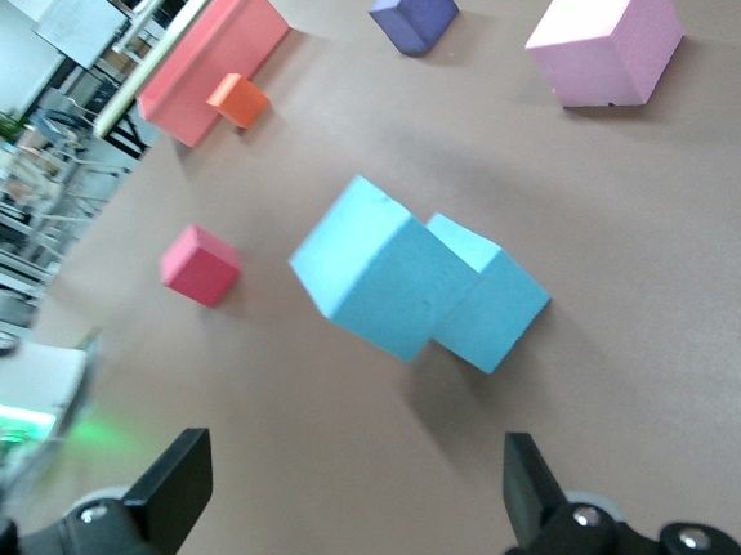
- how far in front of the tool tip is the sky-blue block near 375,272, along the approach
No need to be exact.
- Approximately 7 cm.
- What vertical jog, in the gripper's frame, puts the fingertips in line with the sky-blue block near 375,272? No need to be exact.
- Up 5 cm.
